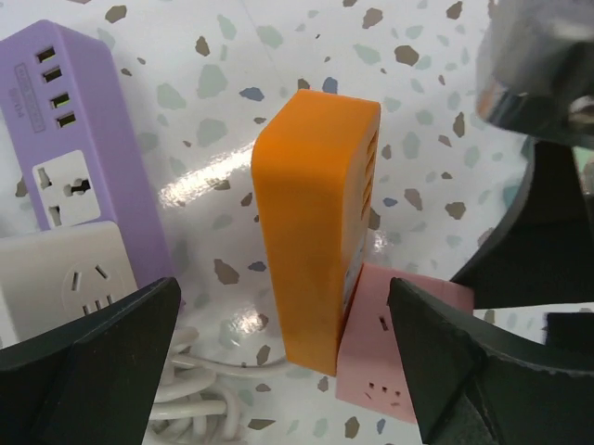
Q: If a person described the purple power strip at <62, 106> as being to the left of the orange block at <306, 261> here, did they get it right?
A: yes
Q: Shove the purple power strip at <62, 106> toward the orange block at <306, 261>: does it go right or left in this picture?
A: right
